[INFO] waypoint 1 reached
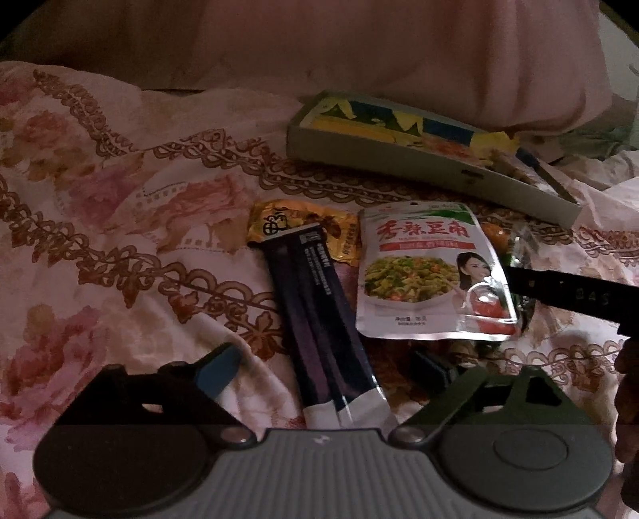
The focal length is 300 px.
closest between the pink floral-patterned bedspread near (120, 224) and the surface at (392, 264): the surface at (392, 264)
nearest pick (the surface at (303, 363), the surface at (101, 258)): the surface at (303, 363)
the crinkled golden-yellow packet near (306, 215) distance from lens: 23.2 cm
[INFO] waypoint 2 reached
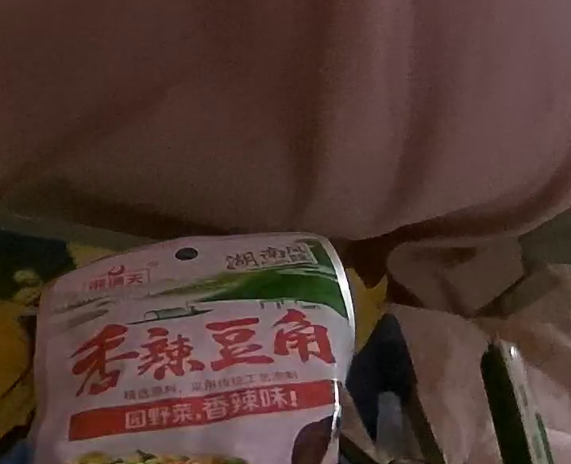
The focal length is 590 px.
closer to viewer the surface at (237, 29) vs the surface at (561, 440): the surface at (561, 440)
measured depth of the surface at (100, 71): 45.7 cm
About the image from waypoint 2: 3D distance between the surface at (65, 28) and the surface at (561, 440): 47.3 cm
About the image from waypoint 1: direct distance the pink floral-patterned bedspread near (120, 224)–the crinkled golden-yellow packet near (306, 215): 17.2 cm
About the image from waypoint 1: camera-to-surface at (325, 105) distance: 42.1 cm
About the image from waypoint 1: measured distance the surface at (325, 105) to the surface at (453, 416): 47.3 cm
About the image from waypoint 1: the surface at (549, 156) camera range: 44.4 cm
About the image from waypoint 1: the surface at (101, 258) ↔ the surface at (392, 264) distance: 22.1 cm
